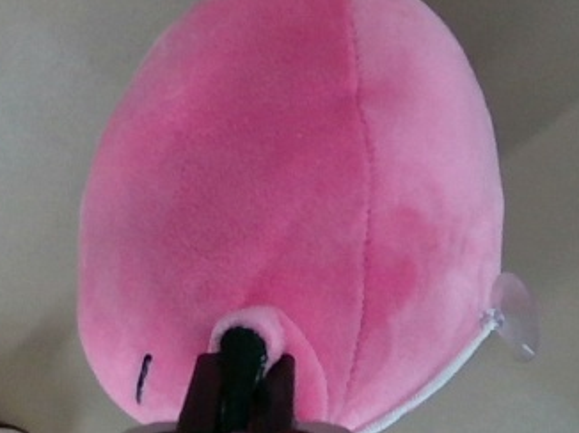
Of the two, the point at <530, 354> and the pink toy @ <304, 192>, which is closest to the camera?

pink toy @ <304, 192>

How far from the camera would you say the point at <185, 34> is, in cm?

18.4

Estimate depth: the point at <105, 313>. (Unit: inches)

6.6

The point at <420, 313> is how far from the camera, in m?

0.180

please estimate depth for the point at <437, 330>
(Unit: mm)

184

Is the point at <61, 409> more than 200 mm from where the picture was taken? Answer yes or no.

yes

